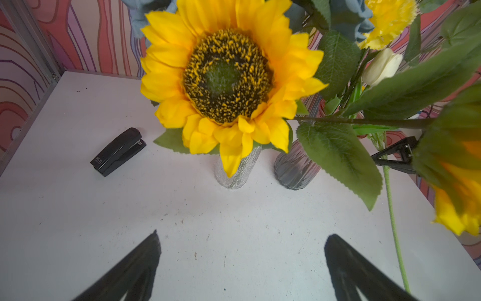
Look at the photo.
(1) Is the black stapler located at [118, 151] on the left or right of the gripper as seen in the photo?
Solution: Left, judging by the image.
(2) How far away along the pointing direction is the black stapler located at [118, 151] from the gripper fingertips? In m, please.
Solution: Looks like 0.236 m.
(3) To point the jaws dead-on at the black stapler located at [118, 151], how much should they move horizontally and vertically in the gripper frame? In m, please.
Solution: Move 0.247 m to the left and 0.070 m down.
